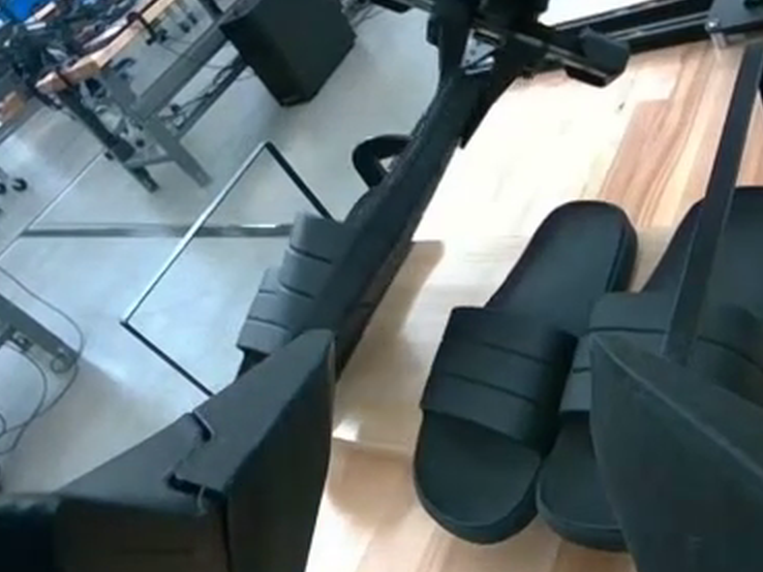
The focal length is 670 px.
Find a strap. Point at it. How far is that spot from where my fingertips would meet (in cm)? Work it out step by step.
Where the fingertips would meet: pixel (474, 366), depth: about 11.0 cm
Strap: pixel (505, 354), depth: about 38.3 cm
Forward = object depth - fingertip depth = 38.3 - 11.0 = 27.3 cm
Right of the fingertips: about 4.3 cm
Down from the fingertips: about 4.0 cm
Straight-line distance = sqrt(forward^2 + right^2 + down^2) = sqrt(27.3^2 + 4.3^2 + 4.0^2) = 27.9 cm
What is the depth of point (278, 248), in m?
2.847
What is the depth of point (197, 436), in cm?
7.0
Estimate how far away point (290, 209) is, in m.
3.056
